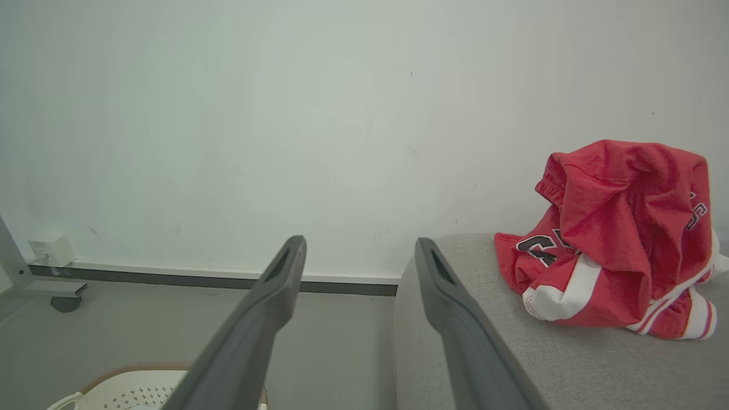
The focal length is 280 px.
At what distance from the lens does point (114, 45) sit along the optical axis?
575 millimetres

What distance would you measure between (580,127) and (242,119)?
777 mm

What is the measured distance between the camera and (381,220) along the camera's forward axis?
0.740m

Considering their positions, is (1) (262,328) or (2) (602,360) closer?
(1) (262,328)

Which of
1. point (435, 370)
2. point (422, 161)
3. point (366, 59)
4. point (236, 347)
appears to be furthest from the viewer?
point (422, 161)

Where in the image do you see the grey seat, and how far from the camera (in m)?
(569, 364), 0.240 m

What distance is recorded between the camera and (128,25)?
0.556 m

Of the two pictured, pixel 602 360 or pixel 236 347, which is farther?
pixel 602 360

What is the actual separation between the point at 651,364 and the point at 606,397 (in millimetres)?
62

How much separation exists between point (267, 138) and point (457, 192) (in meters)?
0.481

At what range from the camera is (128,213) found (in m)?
0.762

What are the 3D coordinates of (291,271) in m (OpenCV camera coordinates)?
(-0.023, 0.014, 0.090)

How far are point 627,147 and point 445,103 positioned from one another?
0.434m

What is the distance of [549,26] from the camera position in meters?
0.526

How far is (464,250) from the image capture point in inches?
17.07

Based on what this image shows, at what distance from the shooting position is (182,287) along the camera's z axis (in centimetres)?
85.9

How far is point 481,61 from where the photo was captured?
56.2 cm

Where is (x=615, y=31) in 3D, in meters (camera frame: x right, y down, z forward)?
(0.513, -0.400, 0.519)
